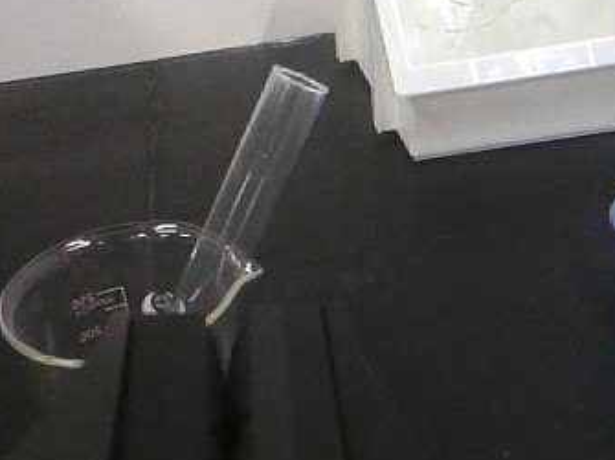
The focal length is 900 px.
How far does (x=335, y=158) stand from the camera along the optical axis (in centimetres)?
56.1

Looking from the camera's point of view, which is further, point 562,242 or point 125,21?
point 125,21

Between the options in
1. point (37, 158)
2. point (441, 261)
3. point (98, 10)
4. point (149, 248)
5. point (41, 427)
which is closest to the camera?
point (41, 427)

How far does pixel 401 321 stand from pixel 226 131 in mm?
245

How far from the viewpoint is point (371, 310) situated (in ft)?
1.398

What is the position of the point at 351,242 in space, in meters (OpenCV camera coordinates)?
(0.024, 0.006, 0.477)

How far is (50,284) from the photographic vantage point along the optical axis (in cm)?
31.0

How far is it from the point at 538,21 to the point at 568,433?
0.346 metres

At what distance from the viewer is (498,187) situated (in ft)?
1.677

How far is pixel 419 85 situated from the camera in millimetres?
499

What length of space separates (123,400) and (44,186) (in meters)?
0.502

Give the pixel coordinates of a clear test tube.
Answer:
[256, 171]

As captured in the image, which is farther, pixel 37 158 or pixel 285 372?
pixel 37 158

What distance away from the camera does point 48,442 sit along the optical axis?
0.278 feet

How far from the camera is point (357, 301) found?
43.4cm

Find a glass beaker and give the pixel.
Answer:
[90,299]

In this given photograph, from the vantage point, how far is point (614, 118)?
1.798 feet

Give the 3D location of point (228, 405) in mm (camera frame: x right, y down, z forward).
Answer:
(-8, 18, 95)

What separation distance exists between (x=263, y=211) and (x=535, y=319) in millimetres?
171
